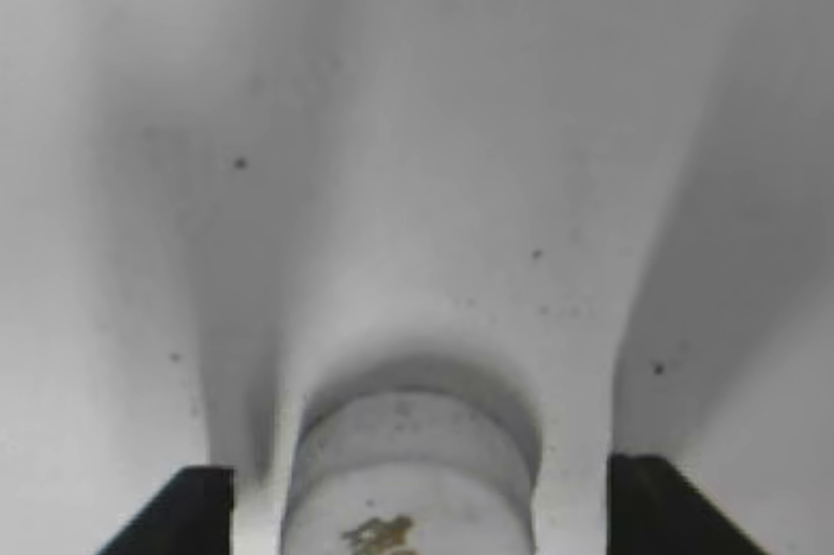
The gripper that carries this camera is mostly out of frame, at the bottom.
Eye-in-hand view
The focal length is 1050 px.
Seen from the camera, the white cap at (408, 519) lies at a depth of 11.7 cm.
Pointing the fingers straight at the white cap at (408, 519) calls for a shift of 0.1 cm left and 0.4 cm up.
